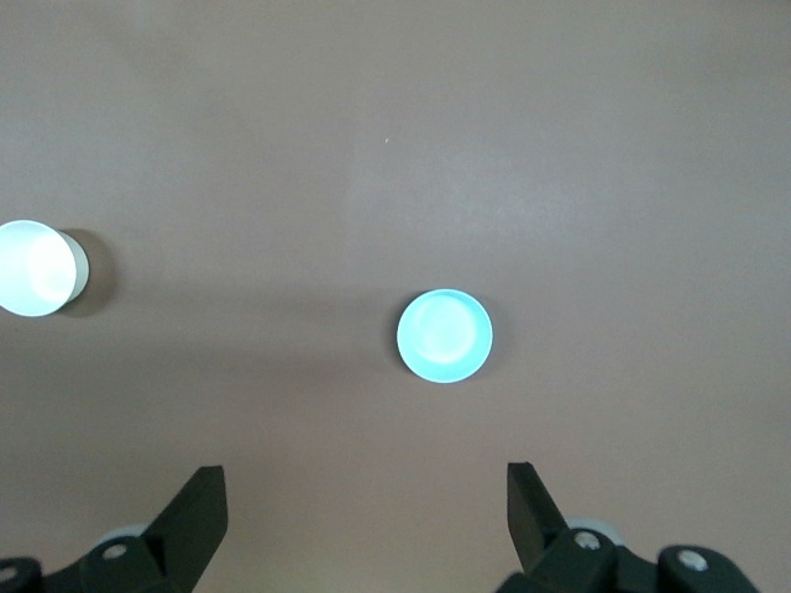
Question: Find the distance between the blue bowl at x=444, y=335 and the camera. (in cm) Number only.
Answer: 63.2

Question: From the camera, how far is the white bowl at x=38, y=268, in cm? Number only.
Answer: 61.4

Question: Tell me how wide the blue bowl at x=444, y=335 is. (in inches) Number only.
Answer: 4.9

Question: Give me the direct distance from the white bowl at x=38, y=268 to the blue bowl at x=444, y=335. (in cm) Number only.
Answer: 53.4

